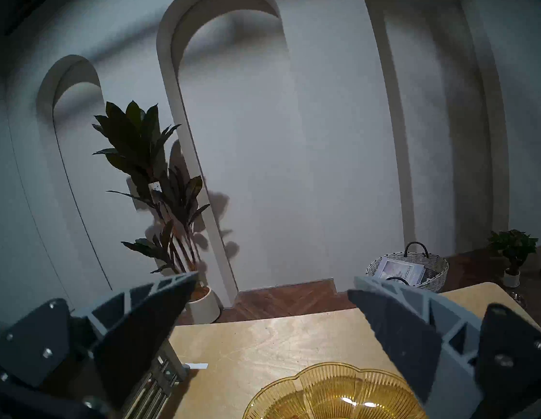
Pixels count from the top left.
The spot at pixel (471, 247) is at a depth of 160.0 centimeters.
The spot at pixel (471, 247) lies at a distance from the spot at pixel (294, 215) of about 140.3 centimeters.
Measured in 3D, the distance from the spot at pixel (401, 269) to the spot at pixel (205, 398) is 110.7 centimeters.
